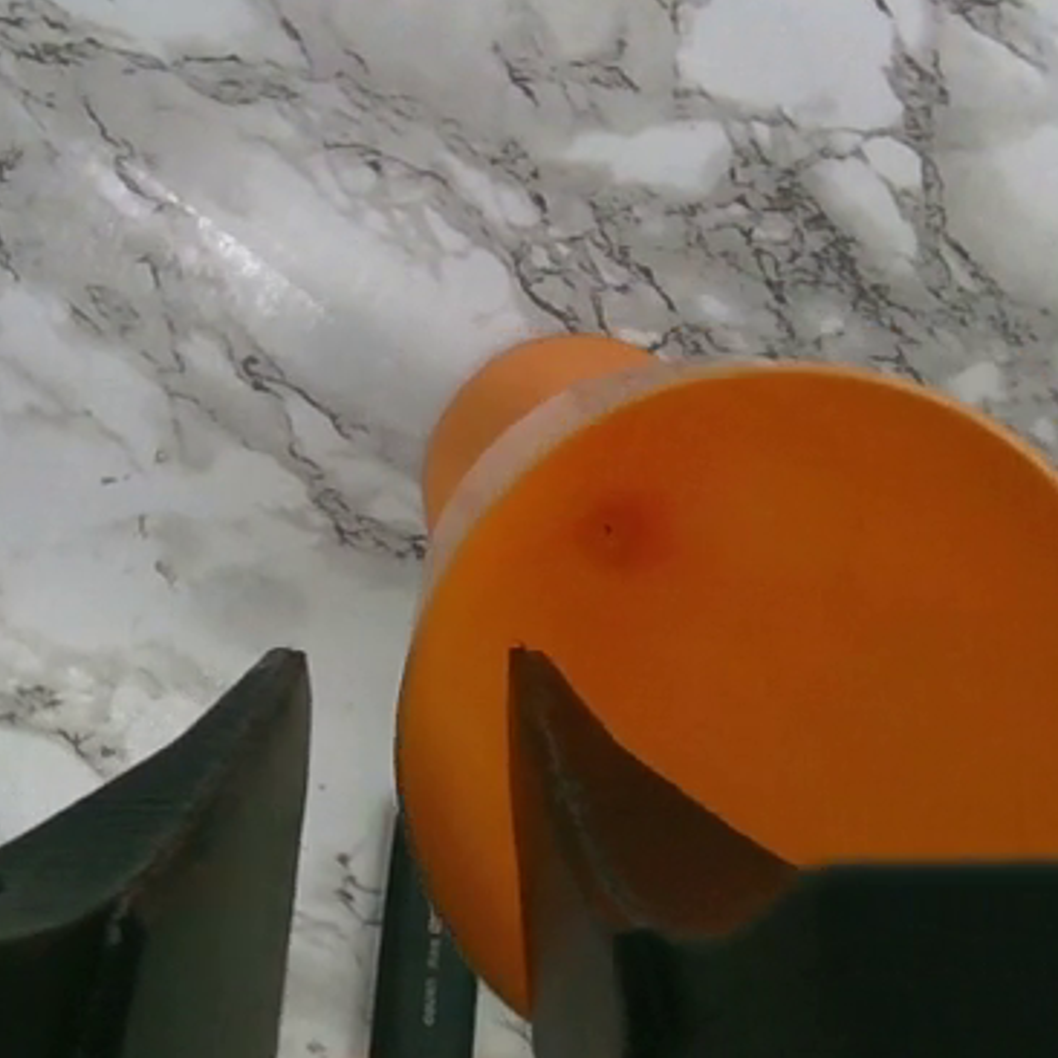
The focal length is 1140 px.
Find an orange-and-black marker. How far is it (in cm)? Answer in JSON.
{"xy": [423, 1039], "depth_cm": 28.7}
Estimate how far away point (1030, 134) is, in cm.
28.6
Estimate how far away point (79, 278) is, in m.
0.266
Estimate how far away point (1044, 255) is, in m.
0.291
